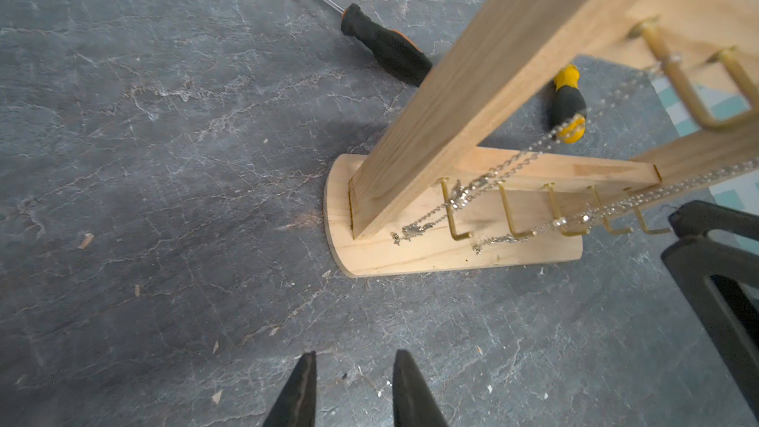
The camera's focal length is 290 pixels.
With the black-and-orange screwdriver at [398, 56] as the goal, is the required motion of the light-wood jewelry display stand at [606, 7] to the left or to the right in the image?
Left.

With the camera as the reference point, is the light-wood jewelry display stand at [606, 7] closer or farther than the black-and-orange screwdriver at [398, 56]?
Closer.

